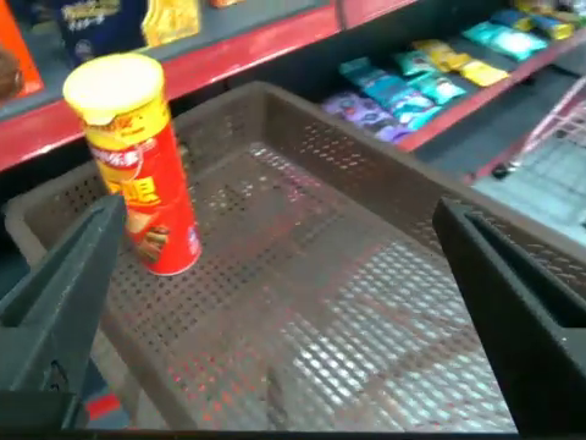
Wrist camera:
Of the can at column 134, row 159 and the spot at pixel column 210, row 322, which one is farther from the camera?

The spot at pixel column 210, row 322.

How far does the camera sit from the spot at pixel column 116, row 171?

Around 31.6 centimetres.

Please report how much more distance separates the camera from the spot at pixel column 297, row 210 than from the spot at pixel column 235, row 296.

Around 8.1 centimetres.

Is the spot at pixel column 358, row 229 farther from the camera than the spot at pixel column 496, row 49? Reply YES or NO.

NO.

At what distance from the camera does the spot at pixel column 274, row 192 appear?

Around 52.1 centimetres.

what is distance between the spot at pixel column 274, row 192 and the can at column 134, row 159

Around 23.5 centimetres.

